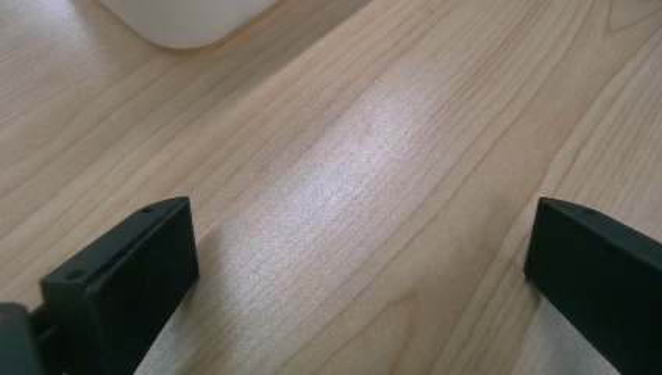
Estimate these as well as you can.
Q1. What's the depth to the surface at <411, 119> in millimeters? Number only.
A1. 119

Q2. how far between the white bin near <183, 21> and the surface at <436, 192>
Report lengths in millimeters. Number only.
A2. 101

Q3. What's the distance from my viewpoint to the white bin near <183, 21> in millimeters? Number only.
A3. 113

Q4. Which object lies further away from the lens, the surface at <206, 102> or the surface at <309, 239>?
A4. surface at <206, 102>

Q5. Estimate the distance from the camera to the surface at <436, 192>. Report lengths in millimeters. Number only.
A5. 107

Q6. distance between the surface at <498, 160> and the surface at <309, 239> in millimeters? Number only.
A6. 68

